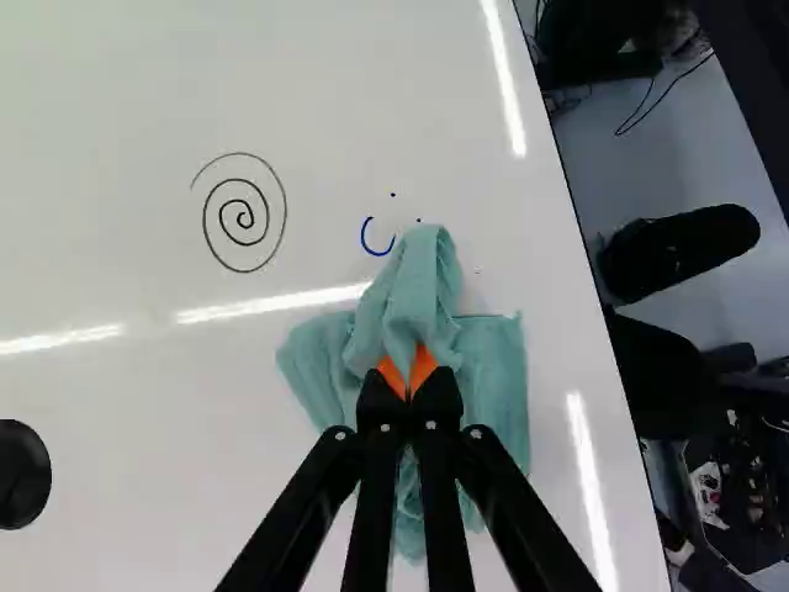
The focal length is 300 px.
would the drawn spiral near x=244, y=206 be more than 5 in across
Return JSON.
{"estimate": false}
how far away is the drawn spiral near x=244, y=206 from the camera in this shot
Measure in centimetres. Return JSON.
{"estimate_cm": 24.3}
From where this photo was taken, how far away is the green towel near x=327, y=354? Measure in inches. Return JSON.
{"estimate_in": 8.1}
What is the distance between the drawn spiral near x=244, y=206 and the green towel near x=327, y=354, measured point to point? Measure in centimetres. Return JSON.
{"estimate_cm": 14.6}
